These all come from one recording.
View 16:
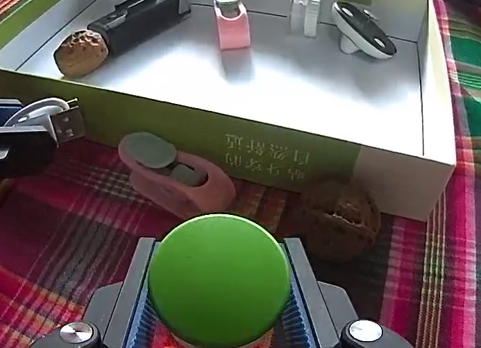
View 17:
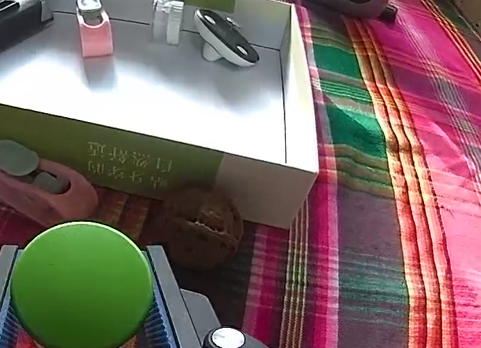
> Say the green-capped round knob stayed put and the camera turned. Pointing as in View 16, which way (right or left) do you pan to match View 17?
Right.
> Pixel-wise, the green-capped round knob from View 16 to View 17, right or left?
Left.
